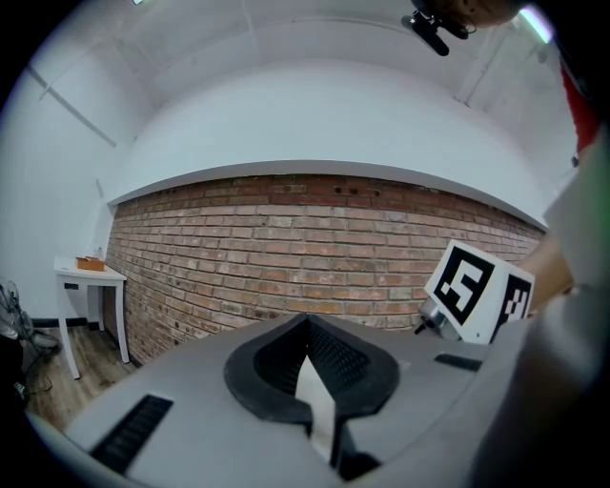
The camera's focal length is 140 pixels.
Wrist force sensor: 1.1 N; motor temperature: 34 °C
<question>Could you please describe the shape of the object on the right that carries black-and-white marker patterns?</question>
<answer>It is box-shaped, much like a cube.</answer>
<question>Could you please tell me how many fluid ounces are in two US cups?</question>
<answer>There are 16 US fluid ounces in two US cups.</answer>
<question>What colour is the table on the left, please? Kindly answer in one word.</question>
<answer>White</answer>
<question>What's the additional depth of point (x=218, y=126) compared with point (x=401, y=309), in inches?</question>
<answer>6.2</answer>
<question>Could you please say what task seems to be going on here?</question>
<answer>Handling a thin white strip</answer>
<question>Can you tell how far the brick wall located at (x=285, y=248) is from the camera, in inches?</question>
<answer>24.7</answer>
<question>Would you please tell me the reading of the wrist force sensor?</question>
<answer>1.1 N</answer>
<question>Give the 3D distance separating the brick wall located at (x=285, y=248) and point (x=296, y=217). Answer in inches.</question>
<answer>5.9</answer>
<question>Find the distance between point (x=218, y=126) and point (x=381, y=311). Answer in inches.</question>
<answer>53.6</answer>
